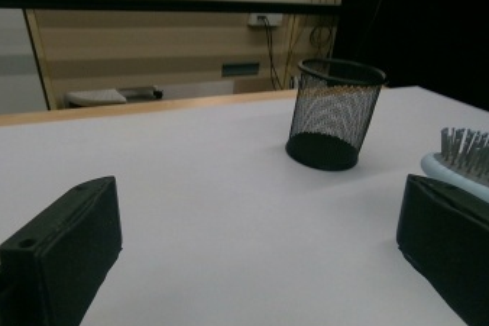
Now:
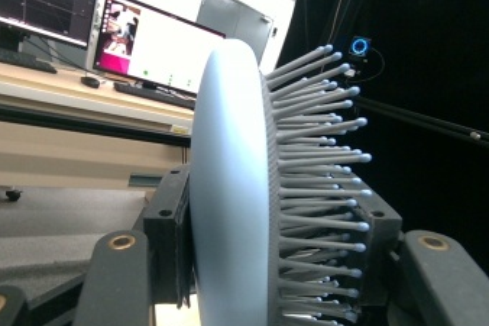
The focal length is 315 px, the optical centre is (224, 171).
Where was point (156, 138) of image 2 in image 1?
[245, 8]
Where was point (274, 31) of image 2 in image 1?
out of view
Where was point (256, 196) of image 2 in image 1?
out of view
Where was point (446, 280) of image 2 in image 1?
out of view
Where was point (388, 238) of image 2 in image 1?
on the gripper
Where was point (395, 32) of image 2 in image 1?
out of view
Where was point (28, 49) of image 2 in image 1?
out of view
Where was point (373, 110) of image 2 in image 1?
out of view
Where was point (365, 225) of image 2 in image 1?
out of view
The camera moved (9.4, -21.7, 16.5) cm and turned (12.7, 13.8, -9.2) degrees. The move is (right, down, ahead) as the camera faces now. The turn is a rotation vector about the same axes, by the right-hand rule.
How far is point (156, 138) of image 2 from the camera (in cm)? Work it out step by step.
Same point in image 1: (245, 8)
Lens distortion: small
Without the rotation = (245, 8) rotated by (-12.7, -13.8, 9.2) degrees = (189, 87)
Shift in y = 87 - 138 = -51 px
Pixels from centre = 87 - 171 = -84 px
Depth = (focal length * move down - pixels from centre * move ahead) / shift = (315 * (-21.7) - (-84) * 16.5) / (-51) = (-6835.5 - (-1386)) / (-51) = -5449.5 / (-51) = 106.9 cm
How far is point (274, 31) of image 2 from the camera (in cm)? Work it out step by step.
Same point in image 1: out of view, so can't triangulate
Depth by eye ≈ 478.3 cm
